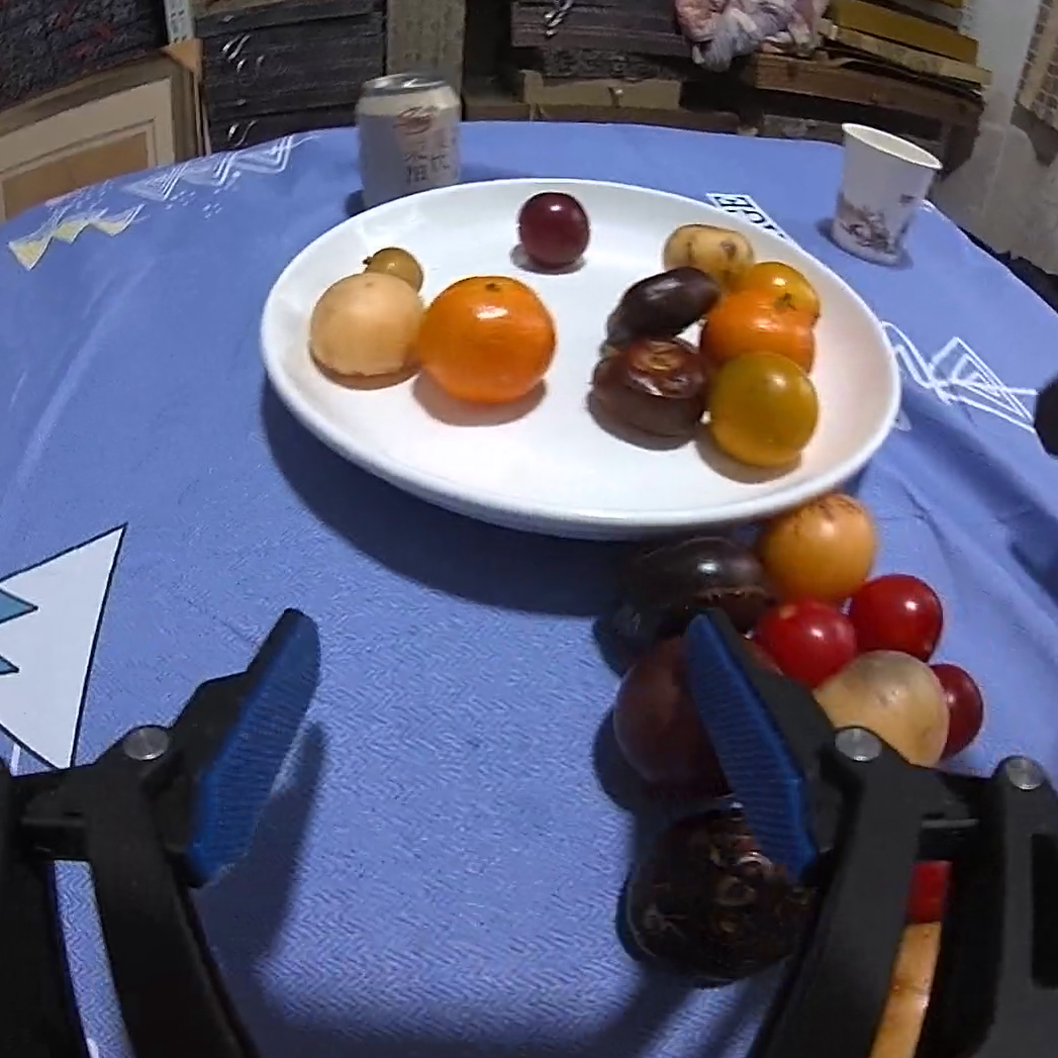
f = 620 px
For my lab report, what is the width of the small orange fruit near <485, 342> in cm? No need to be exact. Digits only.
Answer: 5
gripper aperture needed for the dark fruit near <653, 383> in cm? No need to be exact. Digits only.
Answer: 4
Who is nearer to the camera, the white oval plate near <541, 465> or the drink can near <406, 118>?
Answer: white oval plate
